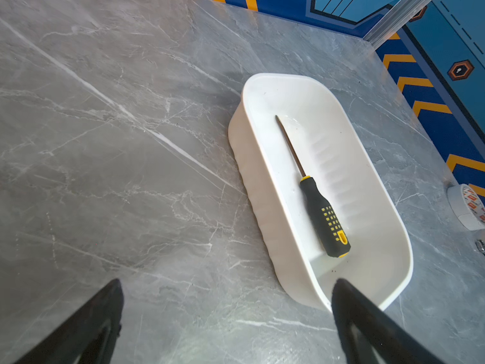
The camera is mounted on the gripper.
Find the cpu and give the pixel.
I can't spot any cpu.

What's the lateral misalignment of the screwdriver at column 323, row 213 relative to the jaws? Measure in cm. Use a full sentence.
Relative to the jaws, the side-to-side position of the screwdriver at column 323, row 213 is 11.5cm to the right.

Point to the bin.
column 261, row 197

